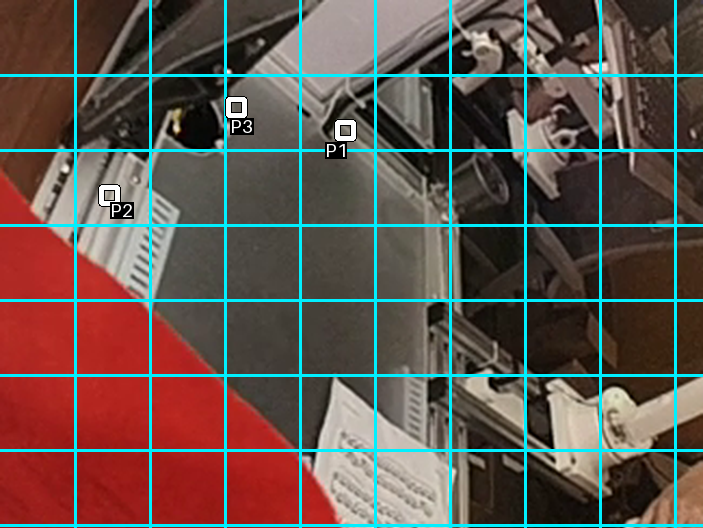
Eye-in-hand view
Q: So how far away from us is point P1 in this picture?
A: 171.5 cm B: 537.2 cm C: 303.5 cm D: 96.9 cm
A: D: 96.9 cm
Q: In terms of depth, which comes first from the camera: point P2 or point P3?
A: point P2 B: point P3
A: A: point P2
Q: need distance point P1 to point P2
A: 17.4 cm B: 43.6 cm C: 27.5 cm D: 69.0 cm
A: B: 43.6 cm
